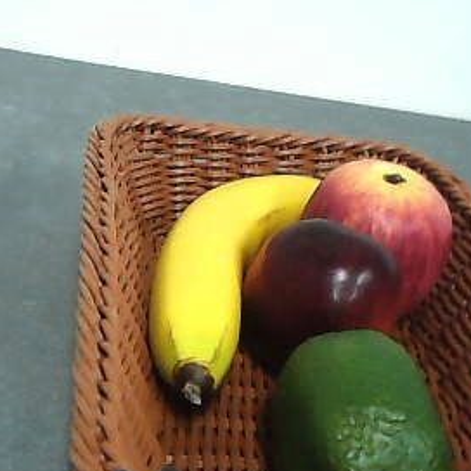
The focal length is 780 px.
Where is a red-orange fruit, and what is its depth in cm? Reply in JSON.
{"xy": [385, 212], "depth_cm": 34.5}
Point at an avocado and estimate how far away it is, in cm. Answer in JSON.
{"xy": [362, 433], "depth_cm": 24.1}
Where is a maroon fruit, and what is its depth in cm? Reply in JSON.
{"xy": [319, 281], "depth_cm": 30.8}
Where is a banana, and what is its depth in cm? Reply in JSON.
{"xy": [206, 284], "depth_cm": 31.2}
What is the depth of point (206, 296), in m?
0.31
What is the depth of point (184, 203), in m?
0.44
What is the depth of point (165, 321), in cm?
29.6
